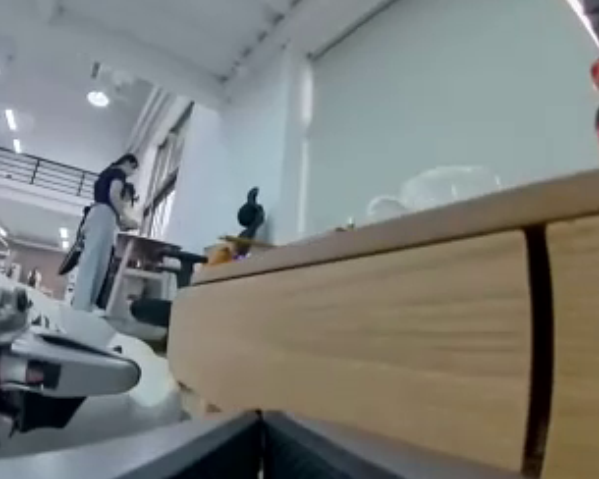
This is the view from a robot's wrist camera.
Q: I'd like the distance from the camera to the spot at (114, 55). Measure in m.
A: Somewhere near 2.392m.
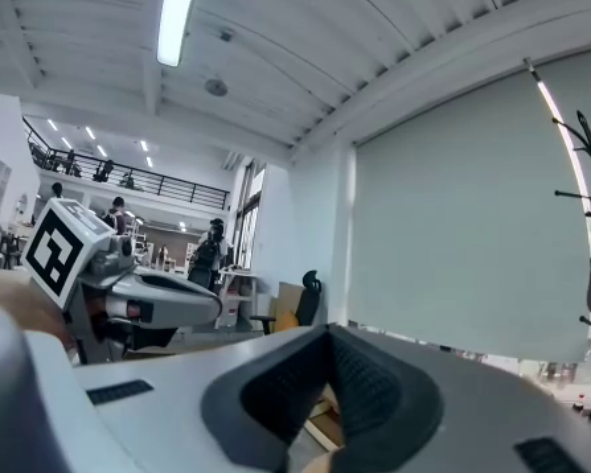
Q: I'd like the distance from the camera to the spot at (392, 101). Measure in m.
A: Somewhere near 1.456m.
